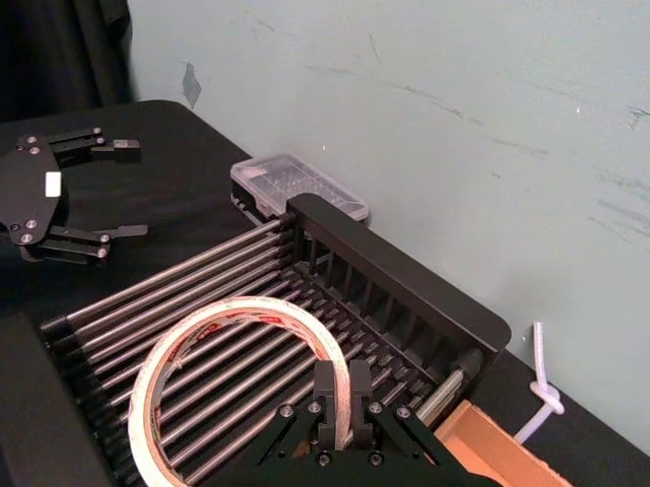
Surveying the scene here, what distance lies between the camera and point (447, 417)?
270 millimetres

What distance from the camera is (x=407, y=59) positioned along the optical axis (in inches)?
13.53

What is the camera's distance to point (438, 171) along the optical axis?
36.6cm

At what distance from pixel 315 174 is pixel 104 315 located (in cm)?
28.1

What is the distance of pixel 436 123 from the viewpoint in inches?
13.66

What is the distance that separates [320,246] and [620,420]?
29.0 cm

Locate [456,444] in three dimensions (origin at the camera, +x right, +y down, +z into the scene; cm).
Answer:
(9.6, 14.6, 29.5)

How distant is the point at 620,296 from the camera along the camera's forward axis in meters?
0.288

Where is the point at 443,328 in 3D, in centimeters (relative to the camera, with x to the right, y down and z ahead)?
(8.2, 5.6, 28.1)

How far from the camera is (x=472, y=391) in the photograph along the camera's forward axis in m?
0.283

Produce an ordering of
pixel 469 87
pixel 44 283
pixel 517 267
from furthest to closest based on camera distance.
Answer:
pixel 44 283 → pixel 517 267 → pixel 469 87

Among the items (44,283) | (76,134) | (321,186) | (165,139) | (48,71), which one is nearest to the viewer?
(76,134)

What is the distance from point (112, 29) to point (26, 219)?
2.350 feet

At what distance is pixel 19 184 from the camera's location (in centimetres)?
25.8

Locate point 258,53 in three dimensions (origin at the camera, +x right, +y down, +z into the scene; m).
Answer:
(-0.086, -0.246, 0.497)

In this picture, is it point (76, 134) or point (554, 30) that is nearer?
point (554, 30)

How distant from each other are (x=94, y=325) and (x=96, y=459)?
112mm

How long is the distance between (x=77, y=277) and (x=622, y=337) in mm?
473

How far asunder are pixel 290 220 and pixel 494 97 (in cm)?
19.2

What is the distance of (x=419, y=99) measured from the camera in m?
0.351

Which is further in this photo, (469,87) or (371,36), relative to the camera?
(371,36)

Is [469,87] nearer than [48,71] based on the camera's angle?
Yes

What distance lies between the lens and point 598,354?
31.6 cm
